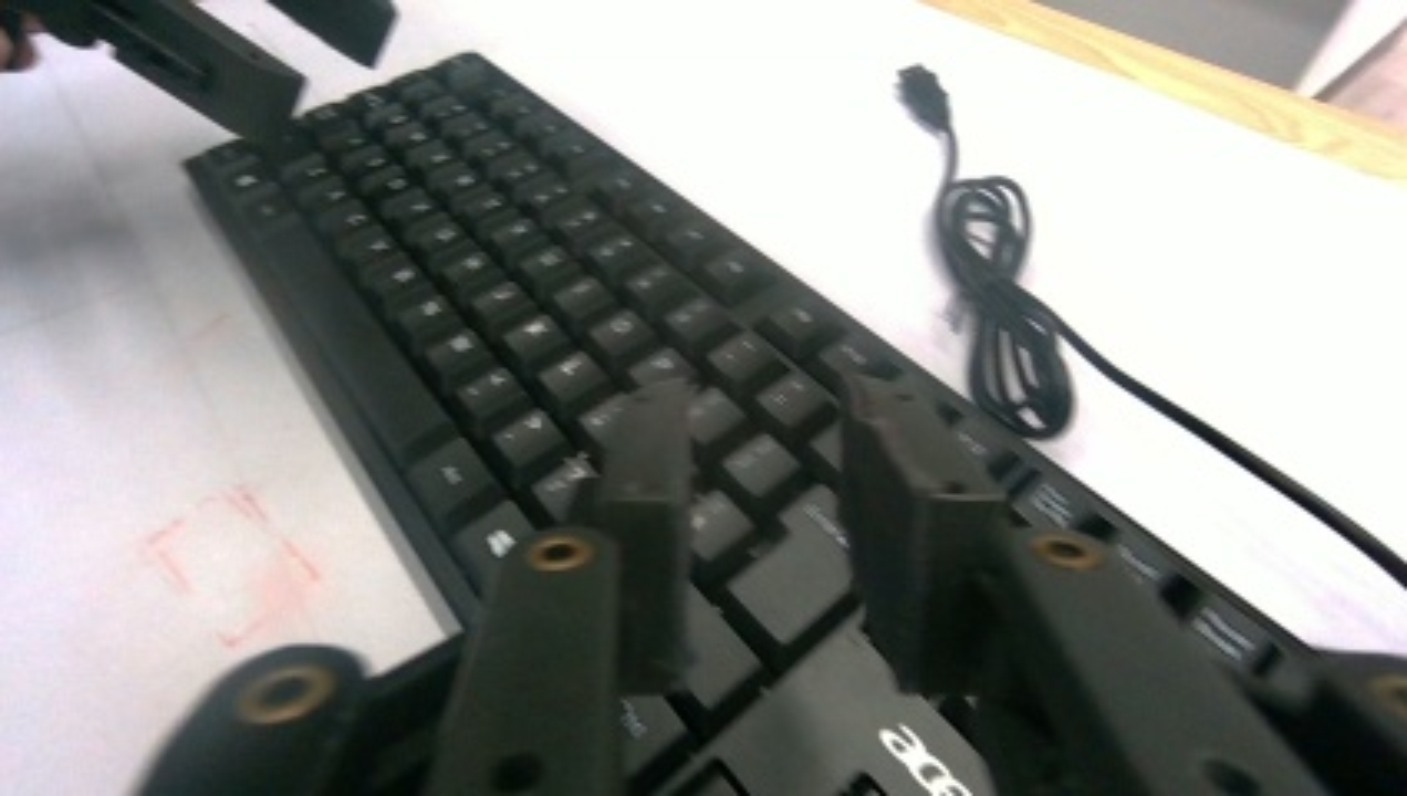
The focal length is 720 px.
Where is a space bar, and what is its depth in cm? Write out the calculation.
Location: (403, 412)
Edges: (325, 360), (377, 325)
Span in the image = √((377 − 325)² + (360 − 325)²) = 63 px
Actual span ≈ 1.7 cm
Distance from the camera = focal length × actual span / span in the image = 720 × 1.7 / 63 = 19.4 cm
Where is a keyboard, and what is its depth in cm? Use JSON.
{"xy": [496, 280], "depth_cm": 21.5}
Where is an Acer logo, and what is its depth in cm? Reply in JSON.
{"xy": [900, 741], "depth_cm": 13.3}
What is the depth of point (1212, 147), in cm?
30.0
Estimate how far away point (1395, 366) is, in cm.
21.9
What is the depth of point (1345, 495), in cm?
18.8
